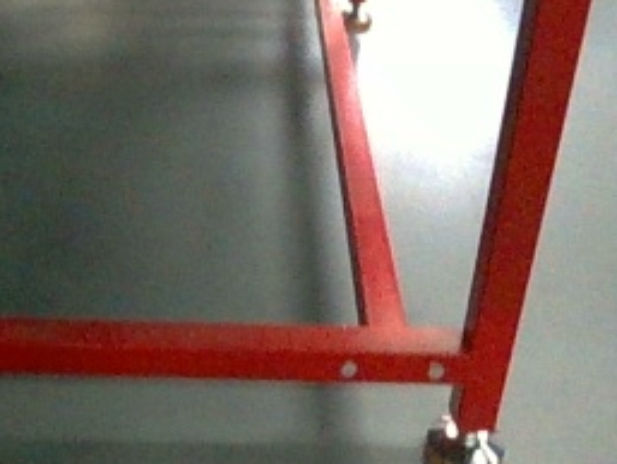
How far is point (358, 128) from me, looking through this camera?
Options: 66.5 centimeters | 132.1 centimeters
132.1 centimeters
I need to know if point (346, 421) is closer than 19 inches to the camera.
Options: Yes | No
No
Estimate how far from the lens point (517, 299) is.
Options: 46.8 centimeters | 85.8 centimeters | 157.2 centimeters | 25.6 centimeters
85.8 centimeters
